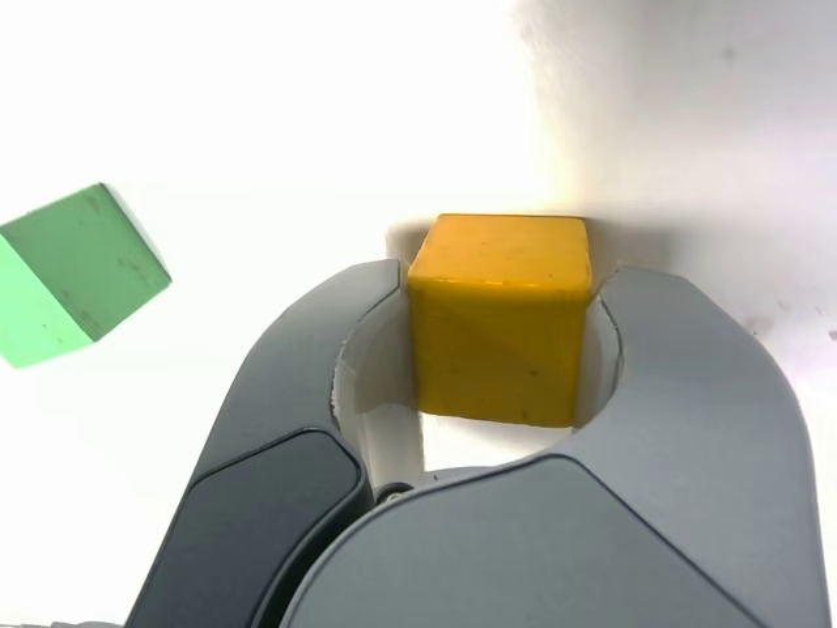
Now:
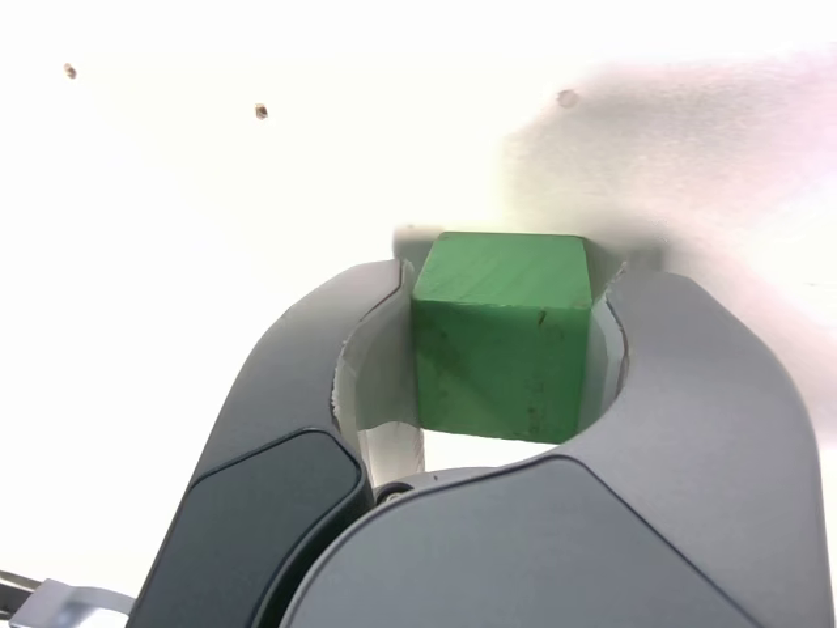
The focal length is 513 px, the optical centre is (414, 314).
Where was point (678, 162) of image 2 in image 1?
[92, 83]
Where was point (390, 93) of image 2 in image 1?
out of view
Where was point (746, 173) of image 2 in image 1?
[134, 68]
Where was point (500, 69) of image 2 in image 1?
out of view
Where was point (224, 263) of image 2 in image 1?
out of view
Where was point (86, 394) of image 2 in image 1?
out of view
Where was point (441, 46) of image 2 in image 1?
out of view
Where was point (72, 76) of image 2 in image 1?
out of view
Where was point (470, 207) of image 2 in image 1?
[19, 183]
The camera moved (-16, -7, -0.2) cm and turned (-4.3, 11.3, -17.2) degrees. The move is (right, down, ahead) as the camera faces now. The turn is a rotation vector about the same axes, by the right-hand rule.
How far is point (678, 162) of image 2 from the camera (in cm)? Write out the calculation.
In image 1: (92, 83)
Lens distortion: small
With the camera's turn undone = (92, 83) rotated by (4.3, -11.3, 17.2) degrees = (22, -126)
Shift in x = 22 - 678 = -656 px
Pixels from centre = 22 - 414 = -392 px
Depth = (focal length × move right - pixels from centre × move ahead) / shift = (513 × (-16) - (-392) × (-0.2)) / (-656) = (-8208 - 78.4) / (-656) = -8286.4 / (-656) = 12.6 cm
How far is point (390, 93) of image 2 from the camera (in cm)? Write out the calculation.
In image 1: out of view, so can't triangulate
Estimated depth ≈ 13.0 cm
